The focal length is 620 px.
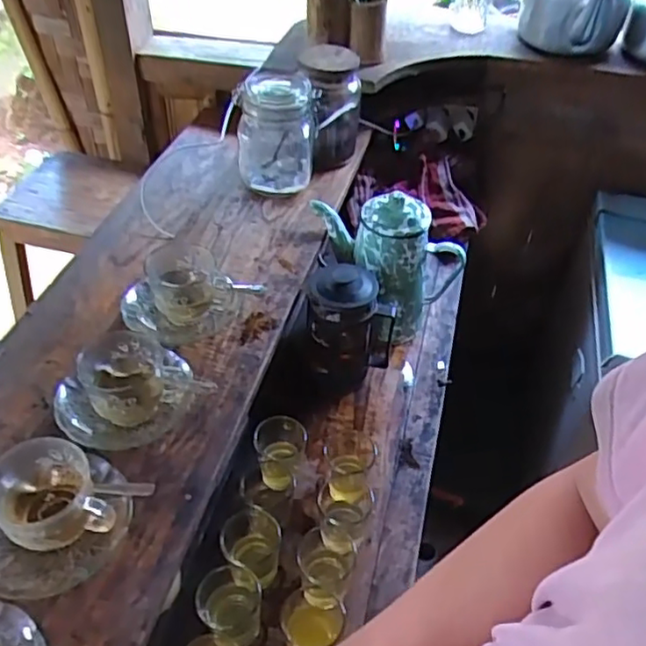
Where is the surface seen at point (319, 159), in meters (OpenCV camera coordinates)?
(-0.005, -0.258, 0.989)

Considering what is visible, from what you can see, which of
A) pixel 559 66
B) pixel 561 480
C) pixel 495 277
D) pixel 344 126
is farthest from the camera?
pixel 495 277

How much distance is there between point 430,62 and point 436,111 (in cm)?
12.0

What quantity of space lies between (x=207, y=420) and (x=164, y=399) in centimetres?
4.9

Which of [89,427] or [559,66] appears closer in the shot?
[89,427]

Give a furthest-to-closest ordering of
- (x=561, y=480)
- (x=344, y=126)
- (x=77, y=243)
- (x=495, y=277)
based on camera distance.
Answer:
1. (x=495, y=277)
2. (x=77, y=243)
3. (x=344, y=126)
4. (x=561, y=480)

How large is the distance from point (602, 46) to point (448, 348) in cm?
64.8

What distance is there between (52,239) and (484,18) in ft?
3.16

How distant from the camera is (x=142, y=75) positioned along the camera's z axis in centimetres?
132.4

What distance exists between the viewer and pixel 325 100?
92.0 cm

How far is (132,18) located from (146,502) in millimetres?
1122

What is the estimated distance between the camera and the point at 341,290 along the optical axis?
2.484ft

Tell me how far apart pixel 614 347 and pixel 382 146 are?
0.53 m

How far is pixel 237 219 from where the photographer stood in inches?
34.43

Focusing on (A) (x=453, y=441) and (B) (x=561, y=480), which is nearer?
(B) (x=561, y=480)

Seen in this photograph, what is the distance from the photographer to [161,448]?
0.61 m

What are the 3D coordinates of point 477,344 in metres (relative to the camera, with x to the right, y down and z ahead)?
(0.385, 0.054, 1.550)

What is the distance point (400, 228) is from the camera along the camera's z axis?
0.81 meters

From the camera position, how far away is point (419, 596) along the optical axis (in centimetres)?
45.6

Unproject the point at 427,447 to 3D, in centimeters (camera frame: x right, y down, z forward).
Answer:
(13.4, 16.0, 79.9)

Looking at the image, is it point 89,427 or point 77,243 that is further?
point 77,243

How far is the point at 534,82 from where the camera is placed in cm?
110.3

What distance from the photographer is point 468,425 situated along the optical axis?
1.56 meters
